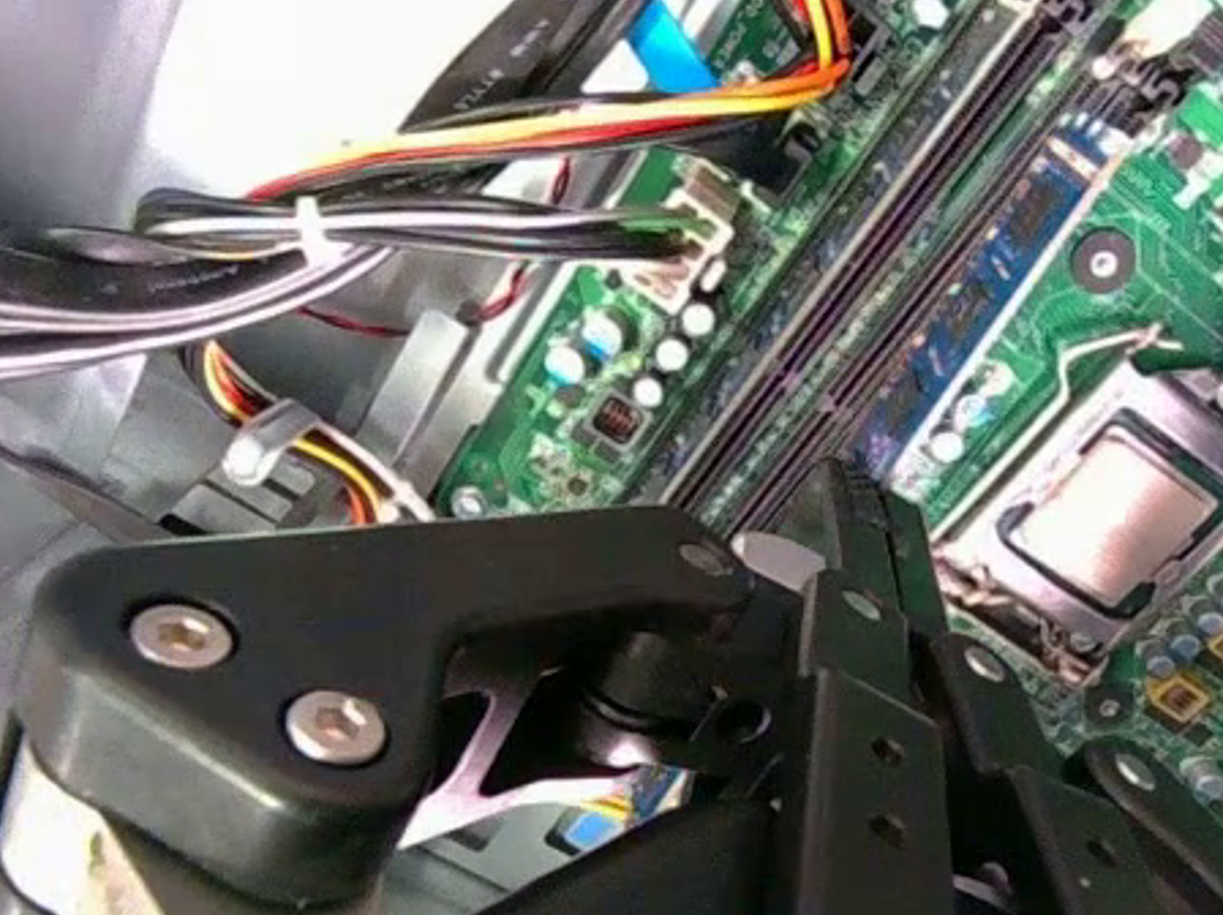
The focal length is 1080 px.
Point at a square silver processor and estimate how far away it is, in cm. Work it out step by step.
Position in the image: (1093, 513)
Edges: (988, 622), (1209, 411)
Apparent size = sqrt((1209 - 988)^2 + (622 - 411)^2) = 306 px
Actual size ≈ 6.4 cm
Depth = focal length * actual size / apparent size = 1080 * 6.4 / 306 = 22.6 cm
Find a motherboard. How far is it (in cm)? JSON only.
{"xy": [1216, 281], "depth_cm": 20.3}
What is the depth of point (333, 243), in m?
0.154
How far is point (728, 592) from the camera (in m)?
0.119
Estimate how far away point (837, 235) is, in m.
0.193
